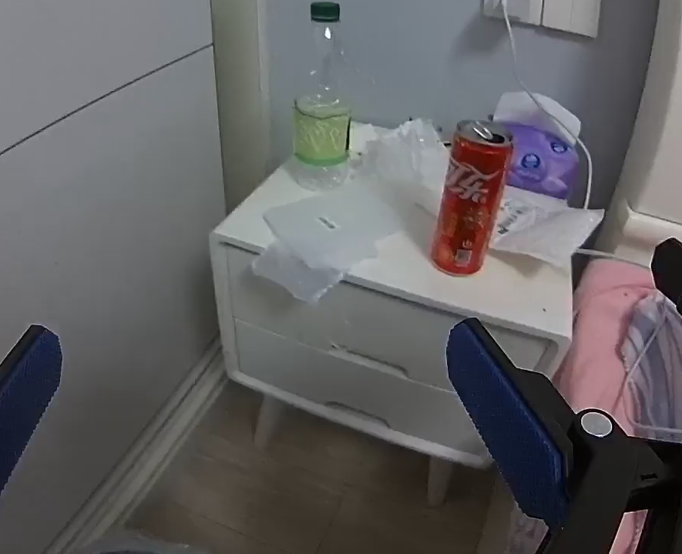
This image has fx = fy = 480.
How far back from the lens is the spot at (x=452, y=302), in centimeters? 43.0 centimeters
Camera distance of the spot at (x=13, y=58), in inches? 12.1 inches
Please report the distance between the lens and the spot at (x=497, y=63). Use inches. 23.4 inches
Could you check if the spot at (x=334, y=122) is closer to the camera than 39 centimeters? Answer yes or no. no
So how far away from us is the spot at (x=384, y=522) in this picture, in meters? 0.765 meters
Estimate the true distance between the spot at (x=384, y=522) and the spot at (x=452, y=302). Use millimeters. 528 millimeters
